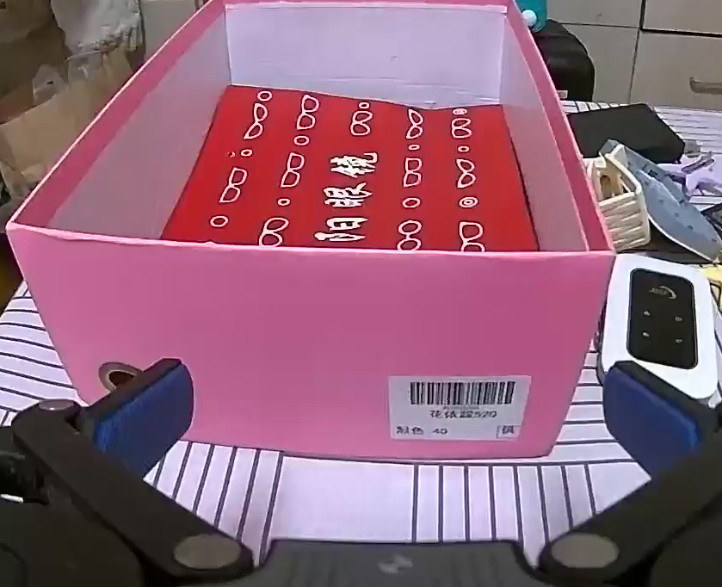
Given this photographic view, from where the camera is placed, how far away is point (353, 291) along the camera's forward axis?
0.20m

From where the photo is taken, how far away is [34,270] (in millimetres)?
211

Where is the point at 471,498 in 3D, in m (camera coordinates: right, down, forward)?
(0.043, 0.083, 0.247)

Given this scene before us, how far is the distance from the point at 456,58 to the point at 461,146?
0.07 meters

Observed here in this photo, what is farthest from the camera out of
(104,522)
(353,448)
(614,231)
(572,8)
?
(572,8)

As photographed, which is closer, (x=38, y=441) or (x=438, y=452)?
(x=38, y=441)

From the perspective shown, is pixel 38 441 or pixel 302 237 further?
pixel 302 237

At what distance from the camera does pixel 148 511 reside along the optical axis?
0.07m

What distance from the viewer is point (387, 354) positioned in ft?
0.70

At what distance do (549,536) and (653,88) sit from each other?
1.15 m

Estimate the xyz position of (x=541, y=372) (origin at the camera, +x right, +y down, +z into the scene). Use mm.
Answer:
(62, 28, 217)

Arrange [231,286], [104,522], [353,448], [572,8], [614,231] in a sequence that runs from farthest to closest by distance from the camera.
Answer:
[572,8] → [614,231] → [353,448] → [231,286] → [104,522]

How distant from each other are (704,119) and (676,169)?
0.13 meters

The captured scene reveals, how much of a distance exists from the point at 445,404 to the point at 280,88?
1.009ft

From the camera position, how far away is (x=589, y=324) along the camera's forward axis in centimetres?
20.0

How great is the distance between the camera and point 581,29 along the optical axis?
106.9 centimetres

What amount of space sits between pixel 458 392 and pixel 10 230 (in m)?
0.17

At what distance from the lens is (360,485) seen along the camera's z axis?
0.26 meters

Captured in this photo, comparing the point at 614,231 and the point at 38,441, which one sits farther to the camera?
the point at 614,231

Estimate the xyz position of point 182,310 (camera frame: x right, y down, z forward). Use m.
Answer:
(-0.060, 0.006, 0.211)

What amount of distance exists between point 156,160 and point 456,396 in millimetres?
212

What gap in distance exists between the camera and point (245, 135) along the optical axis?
0.42m

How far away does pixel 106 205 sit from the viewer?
281 mm
